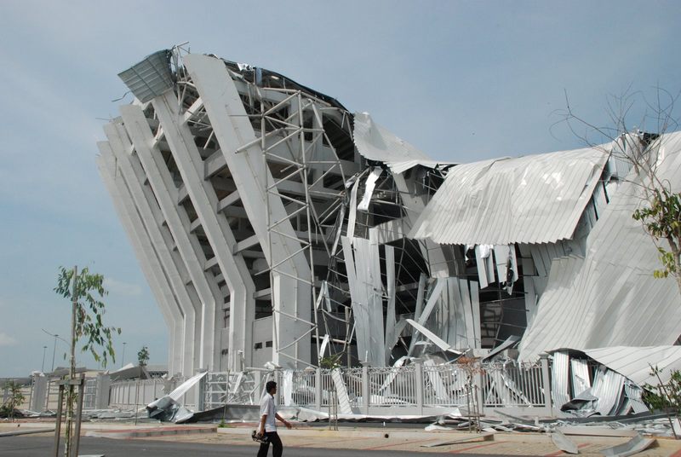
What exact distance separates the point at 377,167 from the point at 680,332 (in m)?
14.8

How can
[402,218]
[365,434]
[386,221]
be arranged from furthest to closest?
[386,221], [402,218], [365,434]

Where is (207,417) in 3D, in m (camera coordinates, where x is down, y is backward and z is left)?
(6.59, -23.28, 4.66)

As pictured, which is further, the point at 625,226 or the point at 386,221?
the point at 386,221

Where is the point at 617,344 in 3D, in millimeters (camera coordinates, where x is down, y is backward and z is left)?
(3764, -21734, -9042)

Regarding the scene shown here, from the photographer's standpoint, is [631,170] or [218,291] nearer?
[631,170]

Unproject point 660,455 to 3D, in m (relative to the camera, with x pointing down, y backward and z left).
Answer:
(3.39, -9.95, -4.77)

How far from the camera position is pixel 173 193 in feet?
128

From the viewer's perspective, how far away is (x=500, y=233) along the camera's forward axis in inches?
1001

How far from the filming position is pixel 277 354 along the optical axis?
30.5 meters

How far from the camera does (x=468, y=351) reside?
84.6 feet

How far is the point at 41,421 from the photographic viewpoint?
24875 mm

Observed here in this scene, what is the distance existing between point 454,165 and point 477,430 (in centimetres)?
1633

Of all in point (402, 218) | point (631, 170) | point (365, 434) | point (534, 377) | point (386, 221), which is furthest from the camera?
point (386, 221)

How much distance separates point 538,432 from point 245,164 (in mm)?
20420

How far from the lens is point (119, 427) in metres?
20.3

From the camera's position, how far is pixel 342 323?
34906 millimetres

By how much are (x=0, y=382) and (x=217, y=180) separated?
51.8ft

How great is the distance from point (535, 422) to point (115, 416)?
18.6 m

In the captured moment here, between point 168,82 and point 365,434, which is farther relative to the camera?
point 168,82

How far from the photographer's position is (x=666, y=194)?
10203 mm

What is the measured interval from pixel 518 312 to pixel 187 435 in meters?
16.9

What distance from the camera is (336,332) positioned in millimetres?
34500
